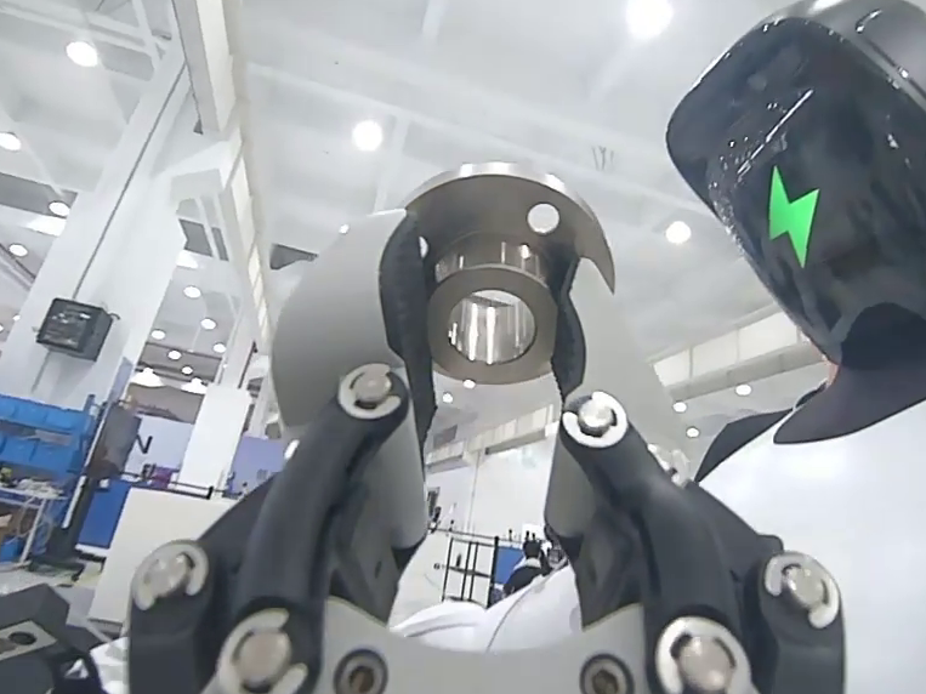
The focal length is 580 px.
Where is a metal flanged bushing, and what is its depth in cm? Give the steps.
Location: (504, 229)
Endpoints: (498, 163), (533, 378)
Apparent size = √((533 − 498)² + (378 − 163)²) = 218 px
Real size ≈ 5.0 cm
Distance = focal length × real size / apparent size = 580 × 5.0 / 218 = 13.3 cm
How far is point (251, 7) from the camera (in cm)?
534.9
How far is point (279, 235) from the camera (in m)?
8.360
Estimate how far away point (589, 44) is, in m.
5.128
